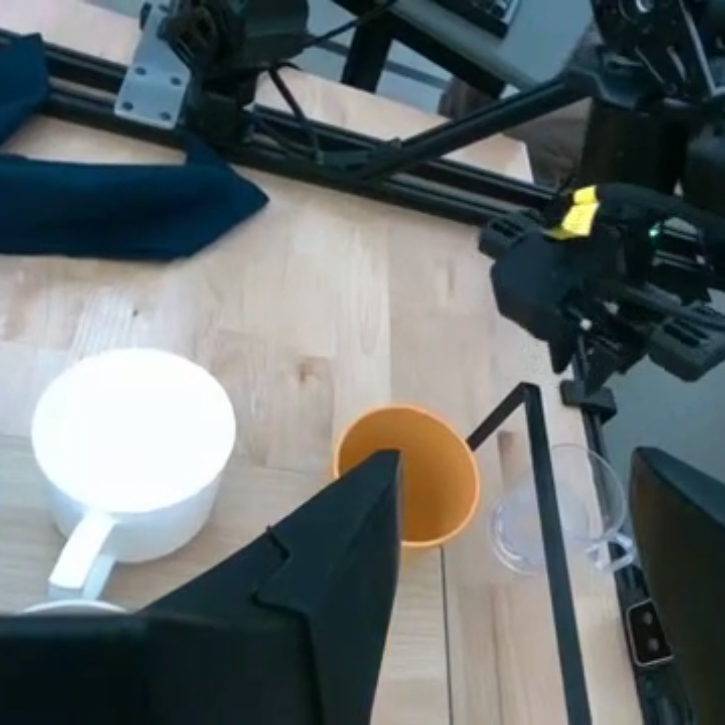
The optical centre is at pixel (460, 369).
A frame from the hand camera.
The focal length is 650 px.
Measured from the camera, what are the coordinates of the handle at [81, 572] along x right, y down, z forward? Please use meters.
(-0.158, 0.085, 0.270)
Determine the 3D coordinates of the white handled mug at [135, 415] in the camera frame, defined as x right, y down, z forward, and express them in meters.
(-0.153, 0.022, 0.307)
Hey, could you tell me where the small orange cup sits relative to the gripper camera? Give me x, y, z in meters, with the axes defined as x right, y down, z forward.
(-0.032, 0.034, 0.367)
